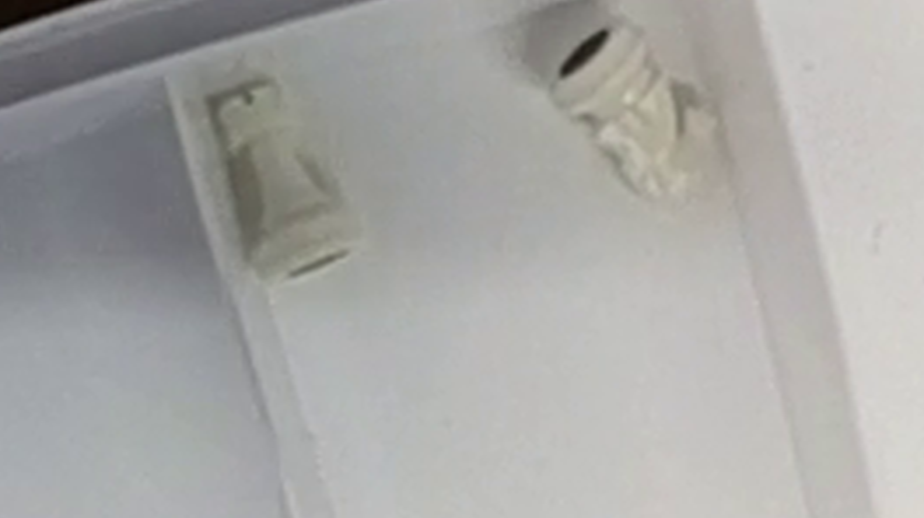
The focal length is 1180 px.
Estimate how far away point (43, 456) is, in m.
0.183
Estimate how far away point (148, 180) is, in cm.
18.3
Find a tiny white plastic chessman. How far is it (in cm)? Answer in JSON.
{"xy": [292, 215], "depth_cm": 17.4}
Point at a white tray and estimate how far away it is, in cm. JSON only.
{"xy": [922, 477], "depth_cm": 19.7}
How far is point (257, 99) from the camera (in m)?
0.176
